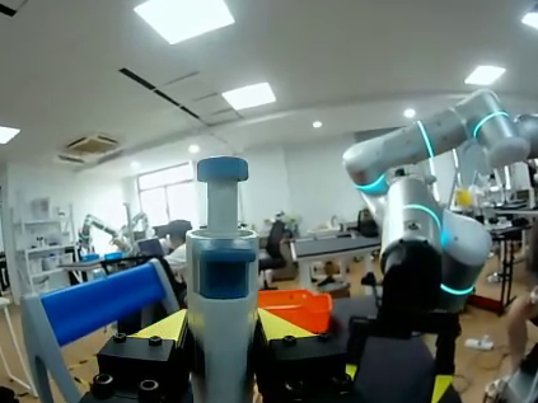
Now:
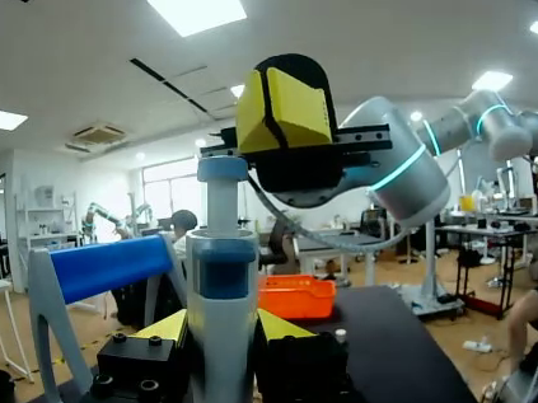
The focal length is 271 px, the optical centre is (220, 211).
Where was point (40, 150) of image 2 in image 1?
[34, 162]
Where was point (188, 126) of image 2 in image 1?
[181, 133]
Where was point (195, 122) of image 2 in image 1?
[187, 129]
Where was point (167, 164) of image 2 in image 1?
[162, 171]
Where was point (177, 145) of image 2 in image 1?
[171, 152]
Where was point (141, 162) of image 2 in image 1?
[136, 170]
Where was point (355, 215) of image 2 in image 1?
[352, 215]
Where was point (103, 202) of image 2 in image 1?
[99, 213]
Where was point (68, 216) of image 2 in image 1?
[64, 228]
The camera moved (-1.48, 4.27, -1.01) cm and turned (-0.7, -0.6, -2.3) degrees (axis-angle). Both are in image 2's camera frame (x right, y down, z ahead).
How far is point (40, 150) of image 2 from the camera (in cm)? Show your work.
In image 1: (34, 162)
Lens distortion: too large to triangulate
Estimated depth ~ 426.0 cm
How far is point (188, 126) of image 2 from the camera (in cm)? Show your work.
In image 1: (181, 133)
Lens distortion: small
Without the rotation = (181, 133) rotated by (0.7, 0.6, 2.3) degrees = (187, 128)
Shift in y = 128 - 126 = 2 px, too small to triangulate
Estimated depth ~ 444.7 cm
